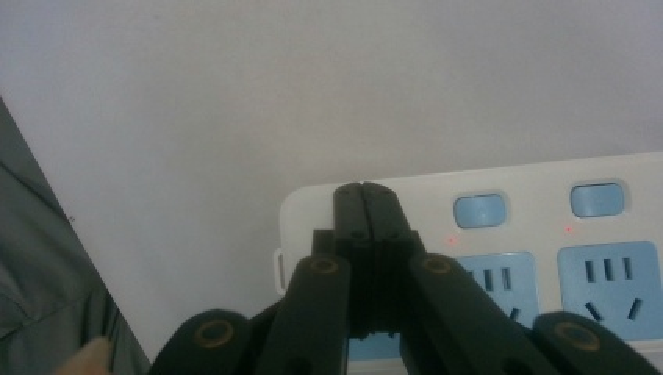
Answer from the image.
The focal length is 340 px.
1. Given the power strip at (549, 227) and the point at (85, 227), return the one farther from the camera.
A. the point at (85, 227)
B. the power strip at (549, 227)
A.
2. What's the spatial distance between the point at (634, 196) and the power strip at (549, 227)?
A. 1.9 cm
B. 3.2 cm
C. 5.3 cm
B.
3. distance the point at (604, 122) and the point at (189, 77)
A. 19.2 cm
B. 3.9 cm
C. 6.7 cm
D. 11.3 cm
A.
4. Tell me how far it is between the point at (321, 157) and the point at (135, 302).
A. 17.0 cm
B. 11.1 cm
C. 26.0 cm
B.
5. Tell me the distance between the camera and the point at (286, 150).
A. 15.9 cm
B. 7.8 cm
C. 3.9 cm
A.
